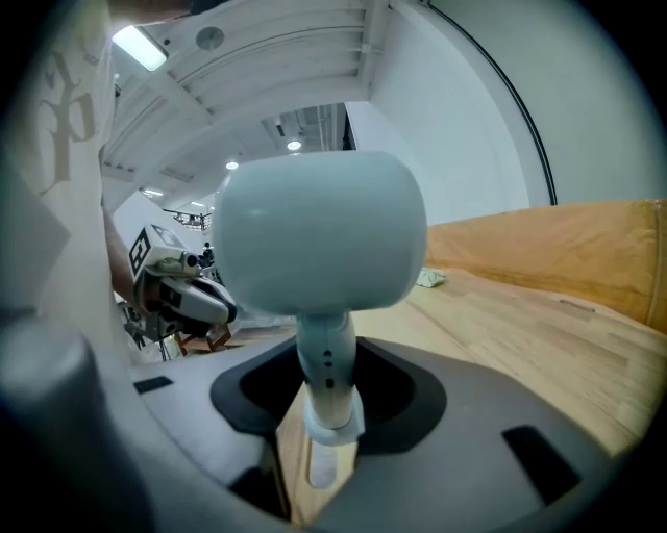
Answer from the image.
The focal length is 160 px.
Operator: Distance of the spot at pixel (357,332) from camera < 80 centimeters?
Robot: yes
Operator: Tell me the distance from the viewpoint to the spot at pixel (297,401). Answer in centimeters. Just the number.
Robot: 18.9
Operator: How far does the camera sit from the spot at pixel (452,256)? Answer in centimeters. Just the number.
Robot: 77.2
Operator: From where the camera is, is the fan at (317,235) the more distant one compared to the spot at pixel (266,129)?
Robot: no
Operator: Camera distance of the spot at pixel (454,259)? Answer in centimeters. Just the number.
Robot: 75.7
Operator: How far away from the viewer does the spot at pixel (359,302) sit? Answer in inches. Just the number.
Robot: 2.5
